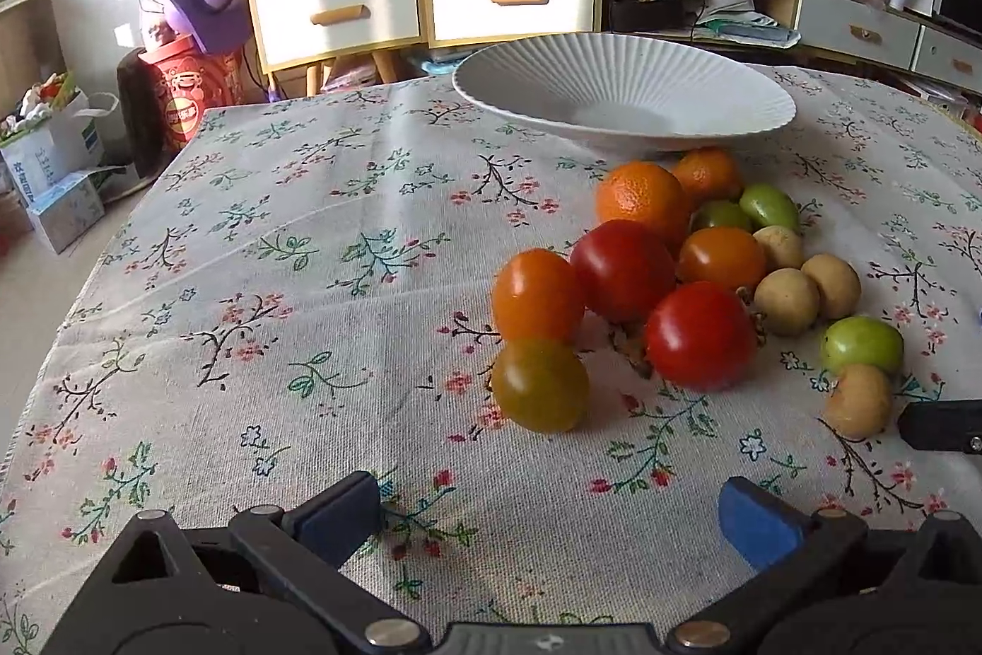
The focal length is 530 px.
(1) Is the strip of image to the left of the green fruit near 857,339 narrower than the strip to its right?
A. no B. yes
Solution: A.
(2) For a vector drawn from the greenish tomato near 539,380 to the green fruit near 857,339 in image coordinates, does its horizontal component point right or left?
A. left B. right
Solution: B.
